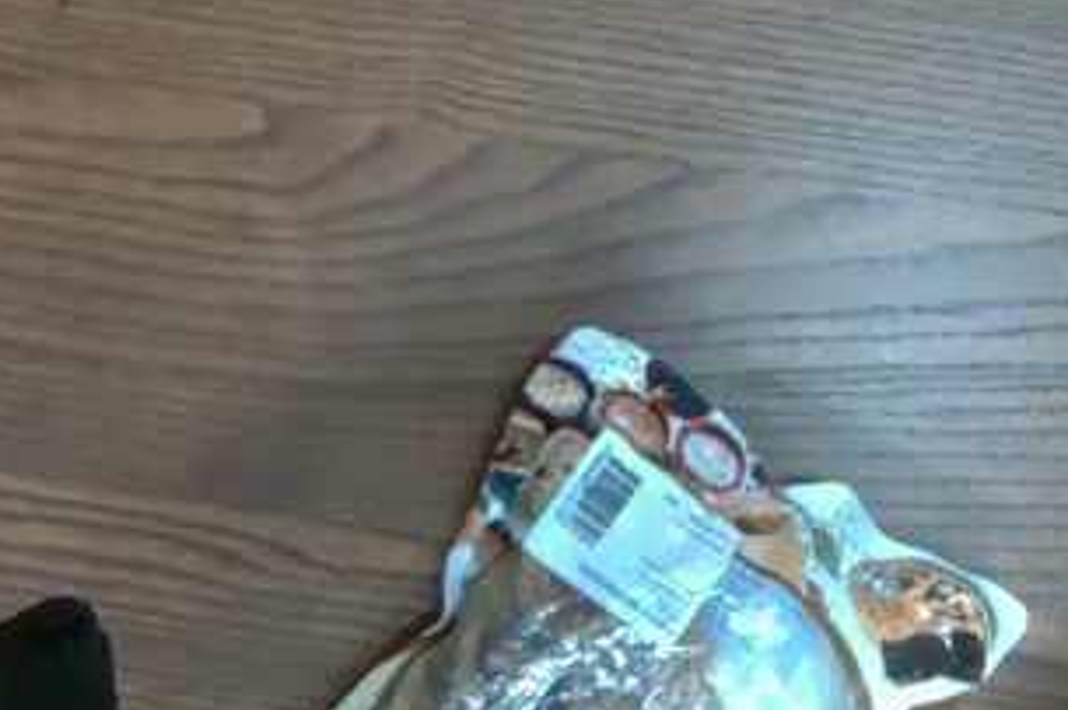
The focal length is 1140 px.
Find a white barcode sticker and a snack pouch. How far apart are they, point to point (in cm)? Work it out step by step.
White barcode sticker: pixel (625, 536), depth ≈ 30.6 cm
Snack pouch: pixel (695, 662), depth ≈ 30.2 cm
Gap in the image plane ≈ 3.8 cm
Depth gap = 30.6 - 30.2 = 0.4 cm
Distance = √(gap in the image plane² + depth gap²) = √(3.8² + 0.4²) = 3.8 cm
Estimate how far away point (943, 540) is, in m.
0.342
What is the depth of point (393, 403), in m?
0.343
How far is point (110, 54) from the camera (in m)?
0.352
